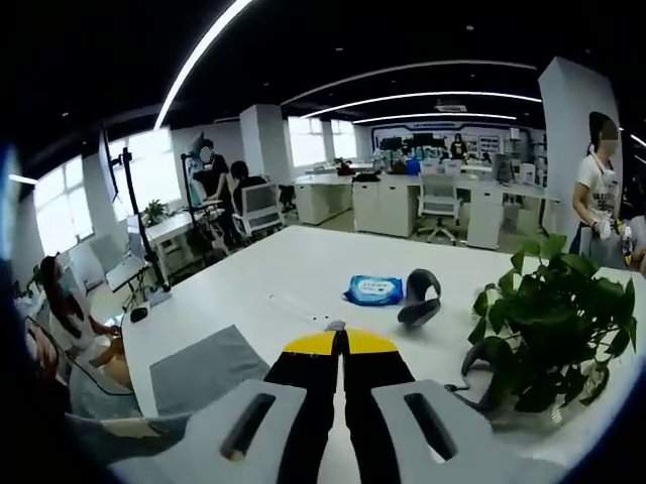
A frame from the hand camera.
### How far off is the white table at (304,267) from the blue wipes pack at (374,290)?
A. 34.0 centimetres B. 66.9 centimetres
A. 34.0 centimetres

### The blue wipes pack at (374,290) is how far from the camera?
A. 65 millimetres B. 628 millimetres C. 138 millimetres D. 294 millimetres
B. 628 millimetres

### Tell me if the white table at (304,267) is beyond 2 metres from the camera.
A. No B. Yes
A. No

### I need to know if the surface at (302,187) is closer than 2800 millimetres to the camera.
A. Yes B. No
B. No

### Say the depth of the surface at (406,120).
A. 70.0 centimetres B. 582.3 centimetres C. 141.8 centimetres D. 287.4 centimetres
B. 582.3 centimetres

